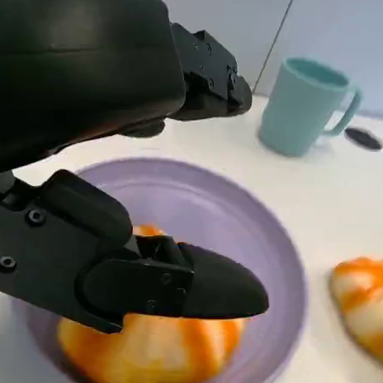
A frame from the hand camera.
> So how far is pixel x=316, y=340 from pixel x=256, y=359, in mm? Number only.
60
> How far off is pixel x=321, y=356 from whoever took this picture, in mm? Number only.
209
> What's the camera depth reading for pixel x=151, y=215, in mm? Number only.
256
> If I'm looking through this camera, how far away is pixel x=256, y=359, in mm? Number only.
180
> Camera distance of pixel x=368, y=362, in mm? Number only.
214
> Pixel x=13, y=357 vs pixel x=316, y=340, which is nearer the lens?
pixel x=13, y=357
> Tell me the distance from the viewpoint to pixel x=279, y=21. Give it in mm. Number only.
406
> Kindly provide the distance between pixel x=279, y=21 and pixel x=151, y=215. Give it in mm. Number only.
313
